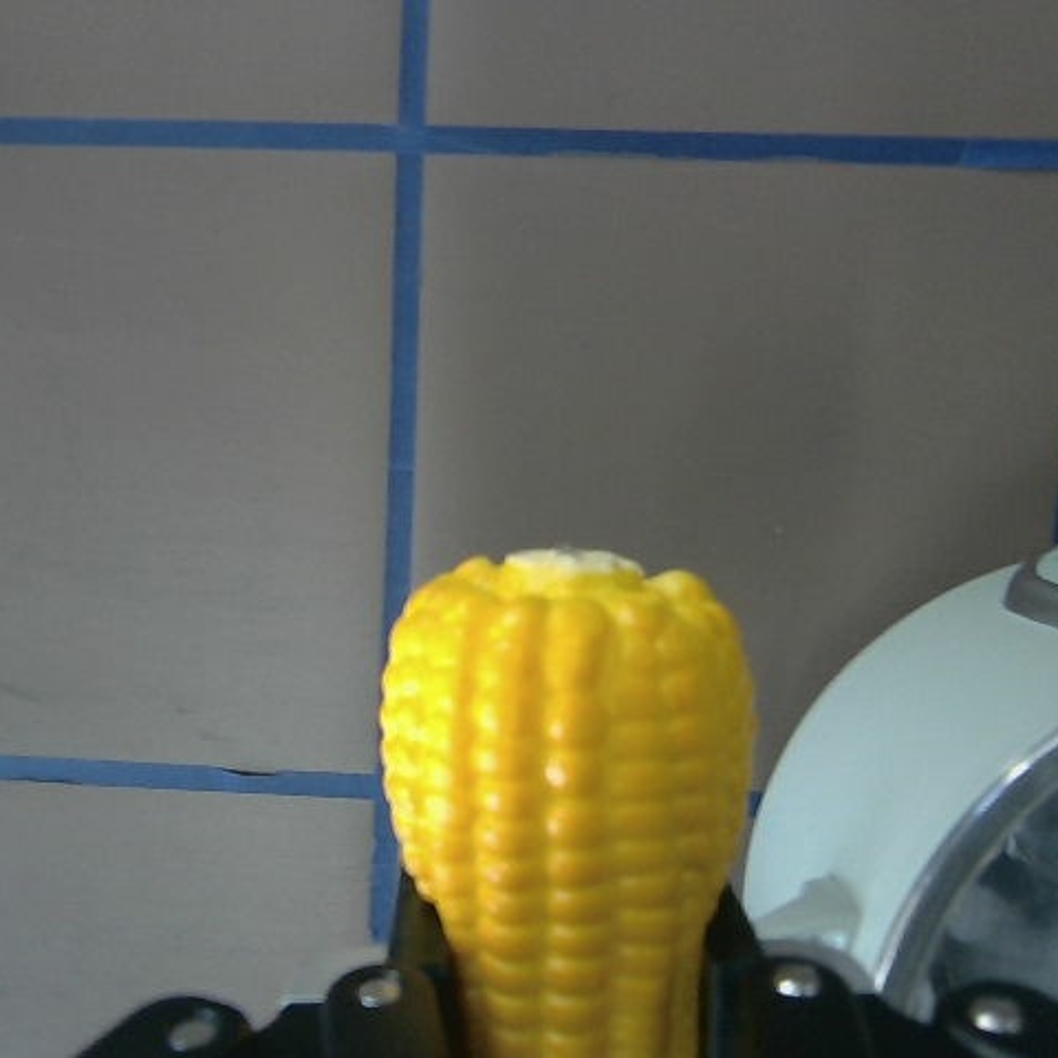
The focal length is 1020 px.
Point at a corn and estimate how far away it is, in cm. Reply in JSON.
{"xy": [569, 770], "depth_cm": 11.7}
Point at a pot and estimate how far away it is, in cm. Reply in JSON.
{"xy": [955, 752], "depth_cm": 26.0}
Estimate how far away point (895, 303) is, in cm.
36.0
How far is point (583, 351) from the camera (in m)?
0.367
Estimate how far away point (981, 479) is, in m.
0.365
